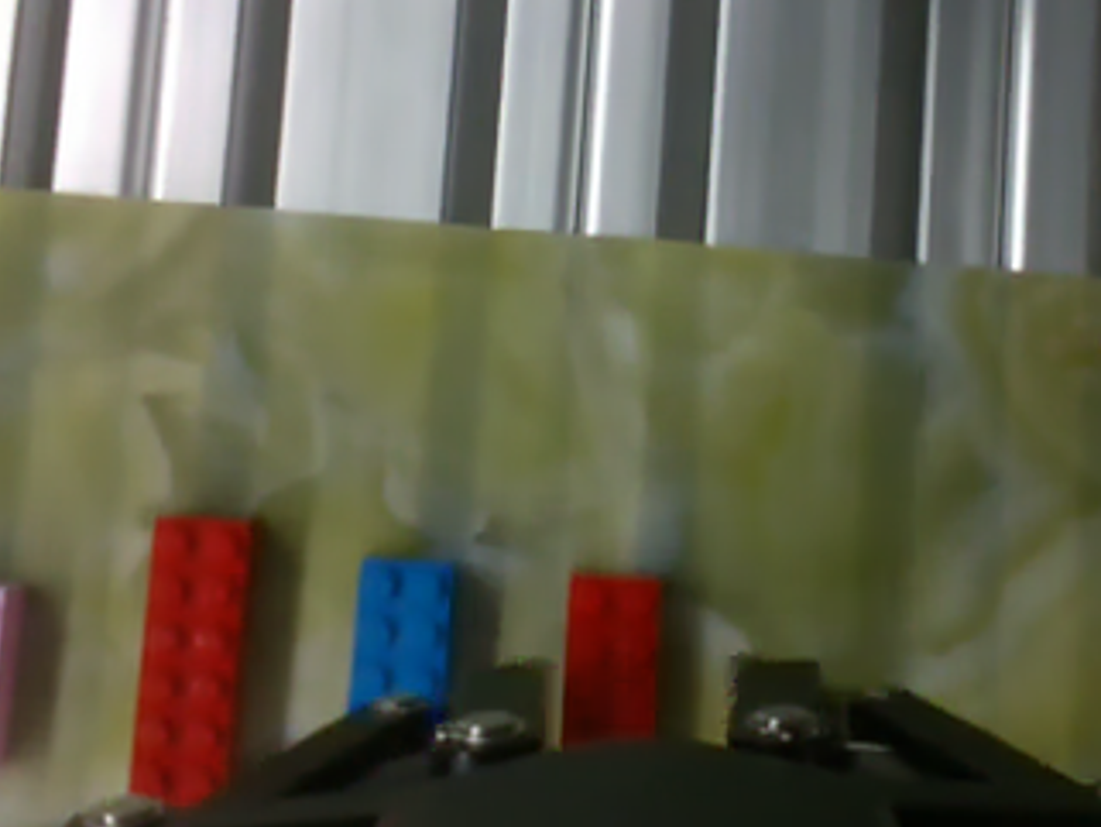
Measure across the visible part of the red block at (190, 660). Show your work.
Actual span ~ 1.6 cm
Opposite edges: (141, 656), (237, 665)
Span in pixels = sqrt((237 - 141)**2 + (665 - 656)**2) = 96 px
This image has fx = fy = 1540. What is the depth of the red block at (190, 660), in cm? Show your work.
Distance = focal length * actual span / span in pixels = 1540 * 1.6 / 96 = 25.7 cm
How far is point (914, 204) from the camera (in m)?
0.28
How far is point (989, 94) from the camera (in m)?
0.28
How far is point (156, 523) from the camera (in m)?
0.27
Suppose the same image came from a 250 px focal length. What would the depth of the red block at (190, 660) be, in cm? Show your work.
Distance = focal length * actual span / span in pixels = 250 * 1.6 / 96 = 4.2 cm
